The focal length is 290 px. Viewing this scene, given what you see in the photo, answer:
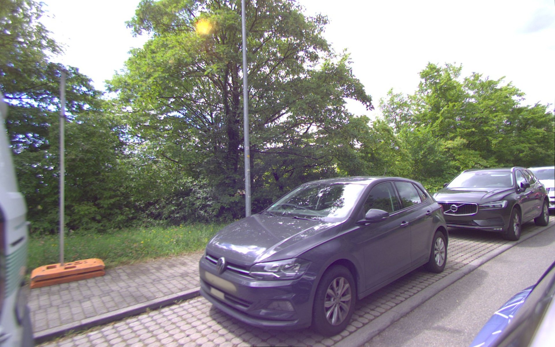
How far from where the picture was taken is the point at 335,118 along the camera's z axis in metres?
8.51

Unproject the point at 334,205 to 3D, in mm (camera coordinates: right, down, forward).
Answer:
(1011, 565, 4806)

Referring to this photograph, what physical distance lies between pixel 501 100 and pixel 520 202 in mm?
18913

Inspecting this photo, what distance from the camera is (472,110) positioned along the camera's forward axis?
1984 centimetres

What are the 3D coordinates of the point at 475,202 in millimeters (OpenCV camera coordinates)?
(4511, 688, 6427)

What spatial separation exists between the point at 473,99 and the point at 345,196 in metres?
21.6

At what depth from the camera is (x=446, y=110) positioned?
1949cm

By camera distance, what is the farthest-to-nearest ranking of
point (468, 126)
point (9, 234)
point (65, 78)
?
point (468, 126) > point (9, 234) > point (65, 78)

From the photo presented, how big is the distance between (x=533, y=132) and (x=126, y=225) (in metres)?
26.7

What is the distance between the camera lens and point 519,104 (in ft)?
78.1

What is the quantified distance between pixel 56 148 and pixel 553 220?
14.5 m

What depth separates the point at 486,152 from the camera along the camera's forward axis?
20104 millimetres

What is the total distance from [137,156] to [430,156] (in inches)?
654

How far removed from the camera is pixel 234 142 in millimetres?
11731

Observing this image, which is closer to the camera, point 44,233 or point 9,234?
point 9,234

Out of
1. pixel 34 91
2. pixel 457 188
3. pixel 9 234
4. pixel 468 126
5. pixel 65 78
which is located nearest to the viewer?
pixel 65 78

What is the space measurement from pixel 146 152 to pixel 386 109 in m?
17.7

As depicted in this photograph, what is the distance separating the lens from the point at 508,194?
6.31 m

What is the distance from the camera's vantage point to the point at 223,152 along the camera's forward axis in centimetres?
1049

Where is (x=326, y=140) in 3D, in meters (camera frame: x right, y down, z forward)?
(2.07, -1.11, 11.20)

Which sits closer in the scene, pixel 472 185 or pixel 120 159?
pixel 472 185

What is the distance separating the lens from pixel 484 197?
20.6 feet
